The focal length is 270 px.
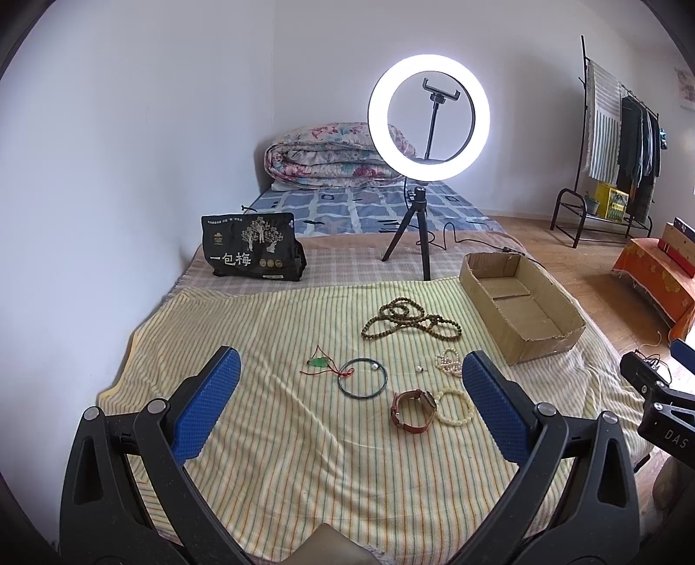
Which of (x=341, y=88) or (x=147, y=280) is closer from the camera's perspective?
(x=147, y=280)

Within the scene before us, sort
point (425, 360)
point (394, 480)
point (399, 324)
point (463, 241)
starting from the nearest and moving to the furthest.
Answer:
point (394, 480) < point (425, 360) < point (399, 324) < point (463, 241)

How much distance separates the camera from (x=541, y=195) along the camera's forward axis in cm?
178.8

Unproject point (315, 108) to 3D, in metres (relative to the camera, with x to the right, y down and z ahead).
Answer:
(-0.213, -1.070, 1.482)

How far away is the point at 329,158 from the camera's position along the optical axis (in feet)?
3.99

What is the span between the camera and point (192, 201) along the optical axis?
641 mm

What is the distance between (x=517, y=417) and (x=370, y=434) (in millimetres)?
273

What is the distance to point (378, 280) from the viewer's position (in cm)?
56.6

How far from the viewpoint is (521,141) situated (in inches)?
61.55

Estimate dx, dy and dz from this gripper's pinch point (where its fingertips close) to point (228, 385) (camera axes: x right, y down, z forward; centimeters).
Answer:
(-4.8, 1.0, -3.7)

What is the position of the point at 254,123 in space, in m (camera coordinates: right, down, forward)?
(-0.457, -0.731, 1.094)

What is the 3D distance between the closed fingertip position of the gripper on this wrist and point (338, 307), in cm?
36.4

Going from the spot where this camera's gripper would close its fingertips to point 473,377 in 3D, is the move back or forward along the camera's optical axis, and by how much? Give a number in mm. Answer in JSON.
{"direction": "back", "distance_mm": 38}

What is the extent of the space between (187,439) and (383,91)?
0.48 meters

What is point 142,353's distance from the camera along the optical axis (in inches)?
14.21

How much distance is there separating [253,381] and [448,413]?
0.902ft

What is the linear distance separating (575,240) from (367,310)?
6.254ft

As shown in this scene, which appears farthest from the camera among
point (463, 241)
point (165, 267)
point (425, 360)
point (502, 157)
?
point (502, 157)

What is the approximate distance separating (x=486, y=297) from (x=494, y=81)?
1869mm

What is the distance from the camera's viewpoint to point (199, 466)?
8.85 inches

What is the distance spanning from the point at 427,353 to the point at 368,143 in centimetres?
106.2

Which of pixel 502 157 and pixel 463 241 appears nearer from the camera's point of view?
pixel 463 241

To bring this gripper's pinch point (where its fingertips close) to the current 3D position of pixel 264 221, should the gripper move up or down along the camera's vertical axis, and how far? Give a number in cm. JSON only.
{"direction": "up", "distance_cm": 14.3}

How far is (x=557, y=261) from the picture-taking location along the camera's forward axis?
1.28 m

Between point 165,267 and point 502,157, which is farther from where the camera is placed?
point 502,157

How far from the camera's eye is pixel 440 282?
55.8 centimetres

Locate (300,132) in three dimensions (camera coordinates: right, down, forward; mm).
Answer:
(-230, -678, 1147)
